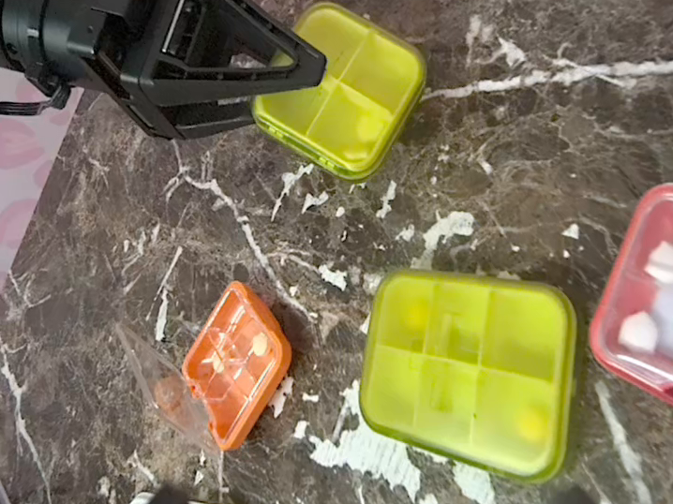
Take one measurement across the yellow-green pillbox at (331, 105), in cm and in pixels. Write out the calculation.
Physical size ≈ 7.1 cm
Edges: (303, 156), (377, 26)
Size in the image = √((377 - 303)² + (156 - 26)²) = 150 px
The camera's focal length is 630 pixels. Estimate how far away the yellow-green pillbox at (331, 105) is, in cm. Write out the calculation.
Depth = focal length · physical size / size in the image = 630 · 7.1 / 150 = 29.8 cm
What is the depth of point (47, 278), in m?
0.58
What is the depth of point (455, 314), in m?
0.27
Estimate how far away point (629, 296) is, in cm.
22.6
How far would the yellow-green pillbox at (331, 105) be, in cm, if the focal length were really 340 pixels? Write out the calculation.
Depth = focal length · physical size / size in the image = 340 · 7.1 / 150 = 16.1 cm
